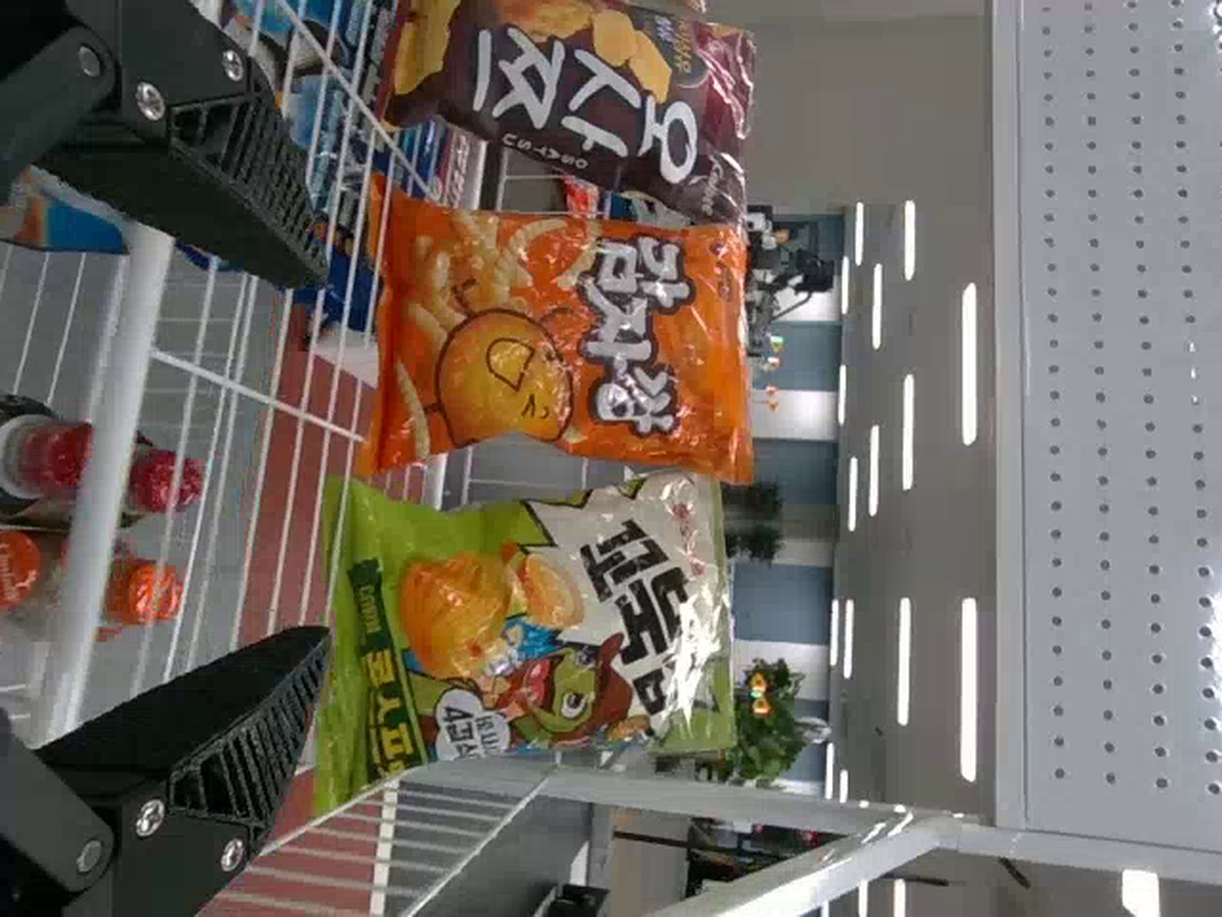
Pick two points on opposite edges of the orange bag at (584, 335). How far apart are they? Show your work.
True span: about 21.4 cm
Endpoints: (379, 331), (744, 339)
Span in the image = sqrt((744 - 379)^2 + (339 - 331)^2) = 365 px
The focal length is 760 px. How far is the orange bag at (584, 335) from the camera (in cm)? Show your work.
Distance = focal length * true span / span in the image = 760 * 21.4 / 365 = 44.6 cm
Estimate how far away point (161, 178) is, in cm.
11.7
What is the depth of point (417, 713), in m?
0.361
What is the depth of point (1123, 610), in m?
0.409
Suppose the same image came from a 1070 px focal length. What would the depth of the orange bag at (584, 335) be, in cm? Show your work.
Distance = focal length * true span / span in the image = 1070 * 21.4 / 365 = 62.7 cm
